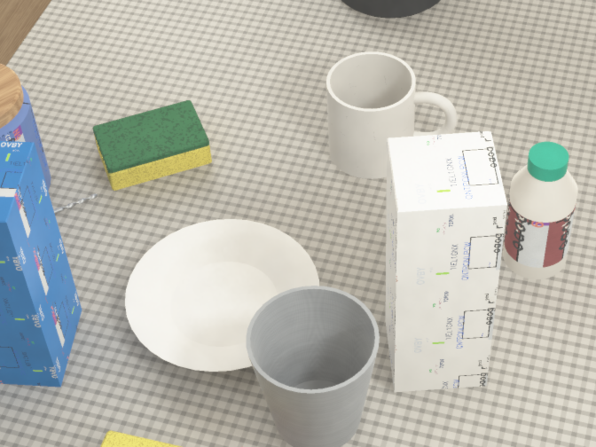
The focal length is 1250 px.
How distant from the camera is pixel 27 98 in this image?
103.7 centimetres

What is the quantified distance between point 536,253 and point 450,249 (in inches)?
7.28

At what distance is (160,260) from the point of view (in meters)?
1.022

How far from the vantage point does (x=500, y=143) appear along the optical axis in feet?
3.655

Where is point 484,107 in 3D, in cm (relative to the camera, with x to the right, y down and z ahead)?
(17.1, -10.6, 114.6)

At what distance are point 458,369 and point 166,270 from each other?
25.5 cm

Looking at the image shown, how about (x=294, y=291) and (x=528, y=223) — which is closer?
(x=294, y=291)

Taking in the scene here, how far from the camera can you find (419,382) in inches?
36.75

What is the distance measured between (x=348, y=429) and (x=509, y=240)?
0.702ft

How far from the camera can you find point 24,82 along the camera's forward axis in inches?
47.21

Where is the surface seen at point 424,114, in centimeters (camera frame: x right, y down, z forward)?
(11.6, -9.9, 114.3)

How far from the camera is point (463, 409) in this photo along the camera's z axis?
0.929 m

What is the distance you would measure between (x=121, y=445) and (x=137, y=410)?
57 mm

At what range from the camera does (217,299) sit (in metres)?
1.005

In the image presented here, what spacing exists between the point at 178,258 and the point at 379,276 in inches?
6.49

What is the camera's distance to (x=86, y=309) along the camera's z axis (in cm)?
101.0

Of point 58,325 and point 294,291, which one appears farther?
point 58,325

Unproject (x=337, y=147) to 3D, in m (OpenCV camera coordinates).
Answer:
(0.034, -0.066, 1.085)

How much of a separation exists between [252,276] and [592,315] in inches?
10.72

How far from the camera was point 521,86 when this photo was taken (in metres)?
1.163
